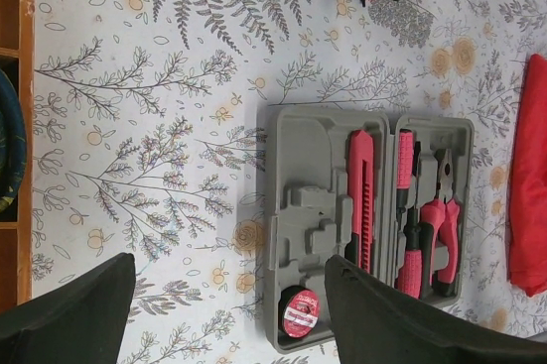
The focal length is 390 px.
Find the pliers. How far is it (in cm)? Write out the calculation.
Position in the image: (439, 215)
Endpoints: (440, 151), (440, 294)
Span in the image = 294 - 151 = 143 px
Real span ≈ 15.7 cm
Depth = focal length × real span / span in the image = 390 × 15.7 / 143 = 42.8 cm
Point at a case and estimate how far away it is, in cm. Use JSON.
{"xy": [309, 203], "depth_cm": 31.6}
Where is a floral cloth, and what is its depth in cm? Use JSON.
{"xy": [161, 62], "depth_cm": 26.6}
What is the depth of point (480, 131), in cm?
45.0
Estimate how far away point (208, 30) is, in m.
0.279
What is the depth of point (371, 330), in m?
0.097
